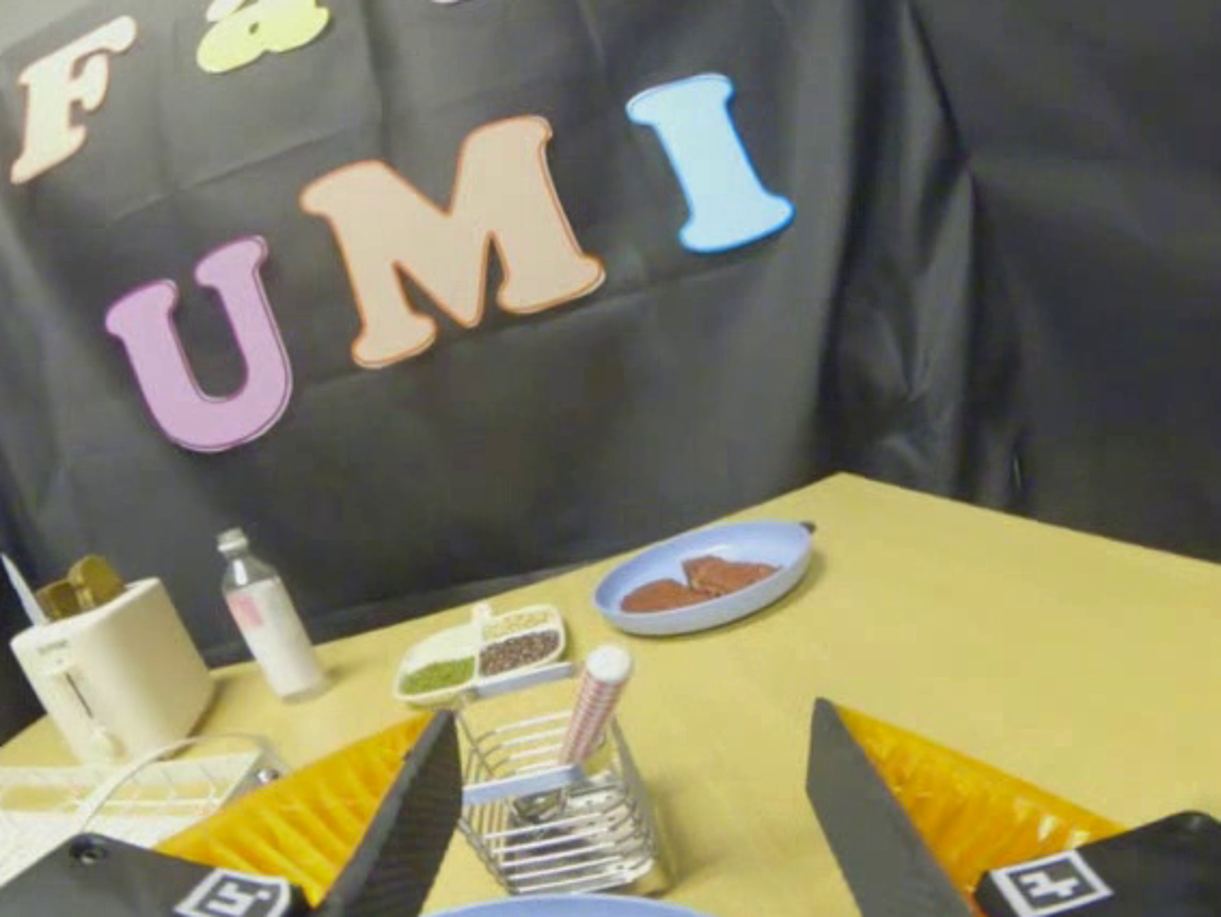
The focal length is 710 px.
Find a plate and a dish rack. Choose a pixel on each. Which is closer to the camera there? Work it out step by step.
Plate: pixel (753, 540), depth: about 68.3 cm
Dish rack: pixel (542, 846), depth: about 26.0 cm
Comparison: 26.0 < 68.3
Closer: dish rack
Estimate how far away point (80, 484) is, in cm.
84.5
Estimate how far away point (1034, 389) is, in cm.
93.8
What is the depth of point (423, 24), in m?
0.875
